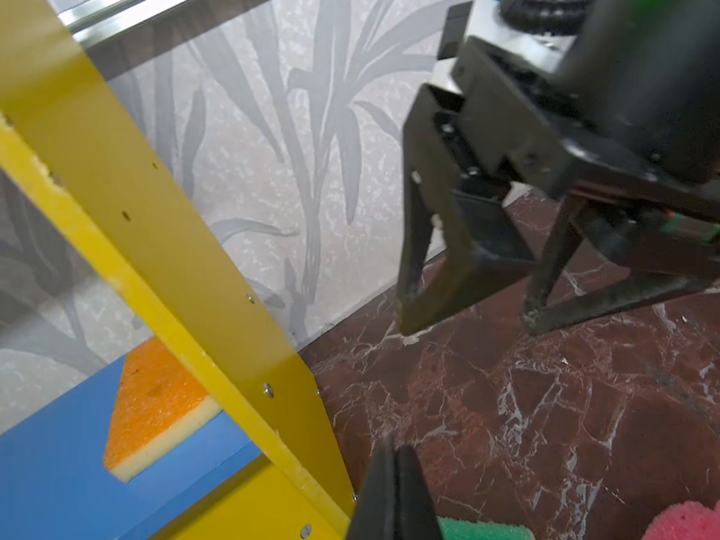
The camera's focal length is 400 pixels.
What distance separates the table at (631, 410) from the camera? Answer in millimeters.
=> 291 millimeters
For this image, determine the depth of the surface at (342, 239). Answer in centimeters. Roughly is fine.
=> 55 centimeters
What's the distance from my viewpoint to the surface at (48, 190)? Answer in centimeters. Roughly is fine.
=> 17 centimeters
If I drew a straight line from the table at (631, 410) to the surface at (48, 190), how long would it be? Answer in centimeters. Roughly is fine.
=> 37 centimeters
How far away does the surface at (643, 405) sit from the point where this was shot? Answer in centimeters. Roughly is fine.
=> 29 centimeters
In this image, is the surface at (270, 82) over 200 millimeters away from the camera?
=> yes
